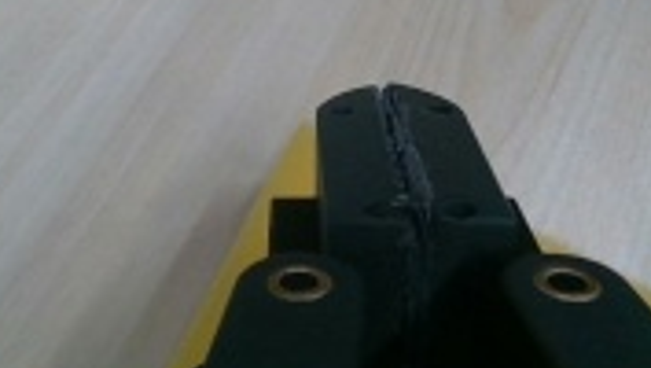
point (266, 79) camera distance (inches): 6.8
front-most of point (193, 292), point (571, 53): point (193, 292)
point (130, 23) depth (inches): 6.8
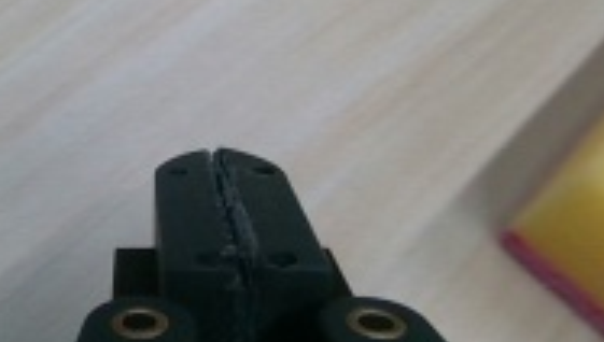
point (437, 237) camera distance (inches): 6.3
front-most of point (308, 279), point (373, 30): point (308, 279)
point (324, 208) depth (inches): 6.1
